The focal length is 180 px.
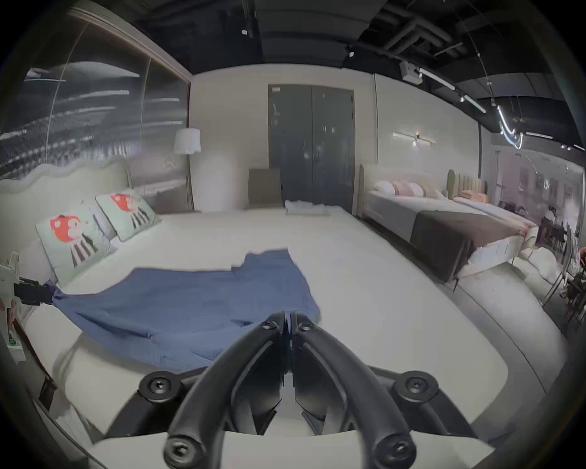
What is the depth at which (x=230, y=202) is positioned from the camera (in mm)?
2864

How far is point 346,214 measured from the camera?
1213 millimetres

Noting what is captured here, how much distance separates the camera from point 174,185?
217.1 cm

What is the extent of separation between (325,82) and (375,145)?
1.40 m

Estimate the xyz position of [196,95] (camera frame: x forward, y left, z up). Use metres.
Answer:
(2.168, 1.641, 2.389)

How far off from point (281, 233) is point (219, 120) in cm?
266.0

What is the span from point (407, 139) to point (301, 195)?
2364mm

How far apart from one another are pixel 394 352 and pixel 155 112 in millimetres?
2887

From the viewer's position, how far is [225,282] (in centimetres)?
49.0

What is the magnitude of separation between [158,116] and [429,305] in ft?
9.78

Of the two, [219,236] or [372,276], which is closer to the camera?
[372,276]

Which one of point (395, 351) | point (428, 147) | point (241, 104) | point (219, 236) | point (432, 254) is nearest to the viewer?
point (395, 351)

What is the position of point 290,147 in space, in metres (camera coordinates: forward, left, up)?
(2.663, 0.044, 1.396)

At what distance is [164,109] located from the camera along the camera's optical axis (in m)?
1.62

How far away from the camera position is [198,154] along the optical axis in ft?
8.30

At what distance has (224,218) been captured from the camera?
1156 millimetres

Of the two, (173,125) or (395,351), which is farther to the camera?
(173,125)

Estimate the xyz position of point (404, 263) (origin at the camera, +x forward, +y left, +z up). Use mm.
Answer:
(583, -418, -108)

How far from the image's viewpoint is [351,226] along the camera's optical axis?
0.98m

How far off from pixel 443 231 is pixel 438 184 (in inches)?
109.65

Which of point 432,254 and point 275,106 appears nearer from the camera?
point 432,254

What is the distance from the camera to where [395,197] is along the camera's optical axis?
2.18 m

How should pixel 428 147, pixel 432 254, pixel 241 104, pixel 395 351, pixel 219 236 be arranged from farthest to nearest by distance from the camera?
1. pixel 428 147
2. pixel 241 104
3. pixel 432 254
4. pixel 219 236
5. pixel 395 351
